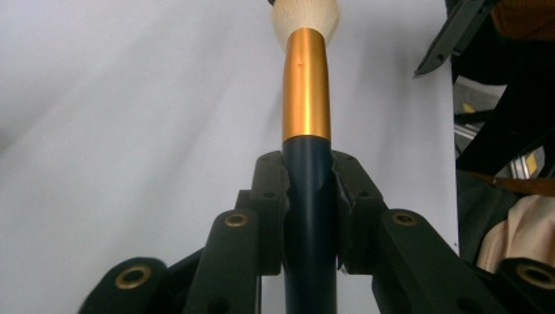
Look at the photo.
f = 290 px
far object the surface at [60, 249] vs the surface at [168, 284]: surface at [60, 249]
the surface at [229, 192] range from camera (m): 0.18
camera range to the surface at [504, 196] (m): 0.30
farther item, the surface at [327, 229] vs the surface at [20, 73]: surface at [20, 73]
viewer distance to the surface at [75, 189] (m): 0.16
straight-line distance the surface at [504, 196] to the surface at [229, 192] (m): 0.30
